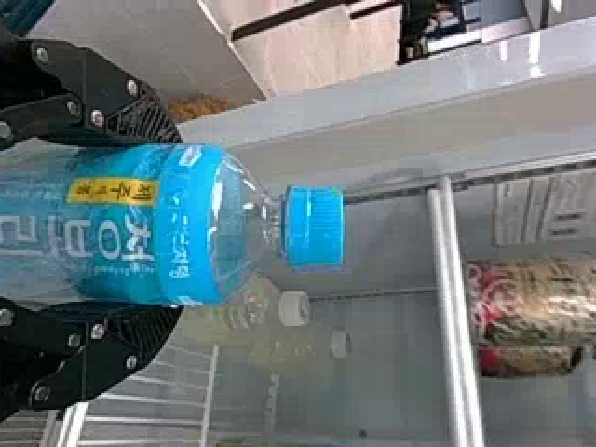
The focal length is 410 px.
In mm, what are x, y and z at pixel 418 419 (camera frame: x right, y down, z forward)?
(158, 259, 525)

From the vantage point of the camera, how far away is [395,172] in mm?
308

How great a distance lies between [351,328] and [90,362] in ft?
1.673

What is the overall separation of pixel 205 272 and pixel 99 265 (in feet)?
0.124

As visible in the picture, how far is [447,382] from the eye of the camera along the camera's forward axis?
224 mm

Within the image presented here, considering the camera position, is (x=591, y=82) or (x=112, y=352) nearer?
(x=112, y=352)

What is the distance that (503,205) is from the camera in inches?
13.45

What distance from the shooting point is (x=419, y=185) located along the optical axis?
31.6 centimetres

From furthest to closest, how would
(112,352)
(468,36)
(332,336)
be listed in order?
(468,36) → (332,336) → (112,352)

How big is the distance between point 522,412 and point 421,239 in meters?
0.273

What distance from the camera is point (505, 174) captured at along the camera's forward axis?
29.6 centimetres

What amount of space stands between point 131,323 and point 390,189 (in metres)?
0.231

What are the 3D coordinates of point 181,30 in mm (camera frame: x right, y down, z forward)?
(-312, -518, 1092)

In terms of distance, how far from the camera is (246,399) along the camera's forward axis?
0.560 m

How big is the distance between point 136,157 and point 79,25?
3.904ft

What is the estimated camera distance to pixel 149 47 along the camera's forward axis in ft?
3.760

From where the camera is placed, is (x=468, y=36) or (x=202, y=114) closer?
(x=202, y=114)

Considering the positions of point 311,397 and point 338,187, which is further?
point 311,397

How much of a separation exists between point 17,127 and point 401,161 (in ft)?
0.789

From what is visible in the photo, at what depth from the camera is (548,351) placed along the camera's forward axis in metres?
0.377

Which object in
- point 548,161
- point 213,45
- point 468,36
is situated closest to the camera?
point 548,161

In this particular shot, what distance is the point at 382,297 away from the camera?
60.0 centimetres

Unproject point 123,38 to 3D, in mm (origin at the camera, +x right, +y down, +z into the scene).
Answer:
(-479, -511, 1126)
